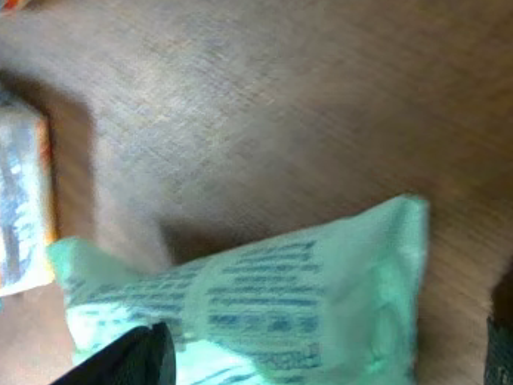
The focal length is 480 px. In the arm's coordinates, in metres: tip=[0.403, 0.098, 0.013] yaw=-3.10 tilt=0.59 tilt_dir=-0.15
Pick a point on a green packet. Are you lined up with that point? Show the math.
Green packet: pixel (286, 310)
Spot straight below the gripper: (318, 356)
Offset right in the image ≈ -0.002 m
Offset up in the image ≈ 0.012 m
Image right, in the arm's axes = (cos(yaw), sin(yaw)) = (cos(-3.10), sin(-3.10)) = (-0.999, -0.042)
Image up, in the arm's axes = (-sin(yaw), cos(yaw)) = (0.042, -0.999)
Move = offset right * image right + offset up * image up = -0.002 * (-0.999, -0.042) + 0.012 * (0.042, -0.999) = (0.003, -0.012) m
Target = tip + move = (0.403, 0.098) + (0.003, -0.012) = (0.406, 0.086) m
Length of the move = sqrt(0.003^2 + (-0.012)^2) = 0.012 m
Lined up (within 0.02 m)? 0.012 < 0.02, so yes
